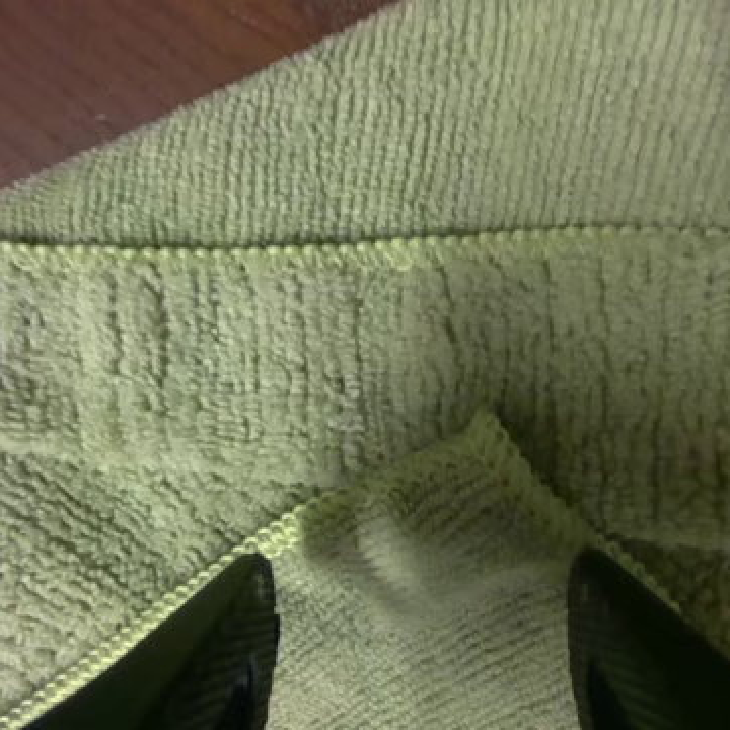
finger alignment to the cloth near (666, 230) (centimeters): 3.2 to the right, 5.2 up
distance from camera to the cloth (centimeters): 8.3
